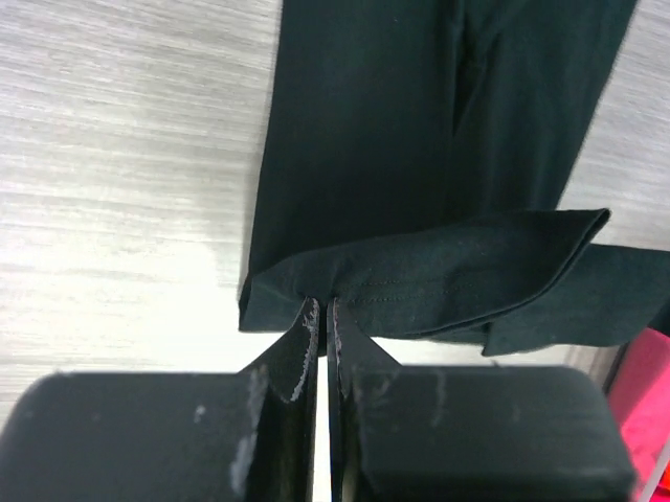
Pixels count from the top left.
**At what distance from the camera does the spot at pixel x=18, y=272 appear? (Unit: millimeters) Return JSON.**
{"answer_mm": 255}

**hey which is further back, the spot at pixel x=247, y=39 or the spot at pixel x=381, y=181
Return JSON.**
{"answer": "spot at pixel x=381, y=181"}

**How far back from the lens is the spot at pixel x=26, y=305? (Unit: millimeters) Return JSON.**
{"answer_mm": 262}

